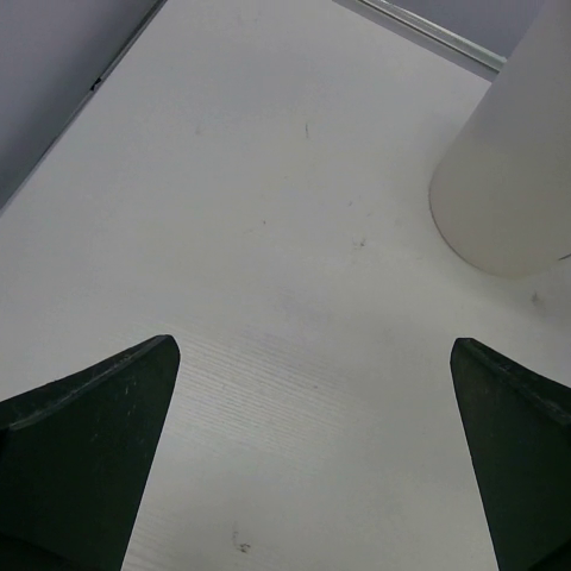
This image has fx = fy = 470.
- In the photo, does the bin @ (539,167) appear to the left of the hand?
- nope
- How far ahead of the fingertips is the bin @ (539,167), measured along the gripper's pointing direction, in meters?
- ~0.191 m
